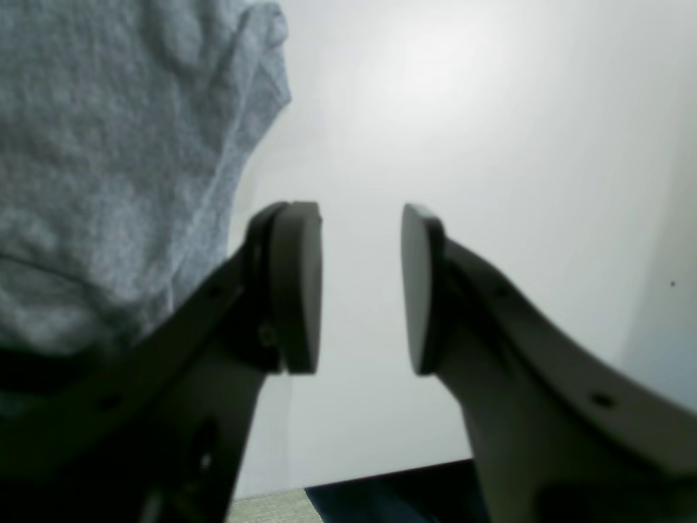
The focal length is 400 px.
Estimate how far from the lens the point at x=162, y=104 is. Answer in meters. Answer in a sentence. The camera is separated from the point at x=162, y=104 by 0.144 m.
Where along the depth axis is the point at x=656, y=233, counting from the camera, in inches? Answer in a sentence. In this image, the depth of the point at x=656, y=233 is roughly 12.3 in.
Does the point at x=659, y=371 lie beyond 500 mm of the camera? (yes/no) No
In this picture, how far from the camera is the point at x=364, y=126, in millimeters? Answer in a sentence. The point at x=364, y=126 sits 196 mm from the camera.
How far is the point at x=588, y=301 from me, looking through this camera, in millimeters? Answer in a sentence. The point at x=588, y=301 lies at roughly 283 mm from the camera.
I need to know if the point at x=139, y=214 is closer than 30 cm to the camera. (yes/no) Yes
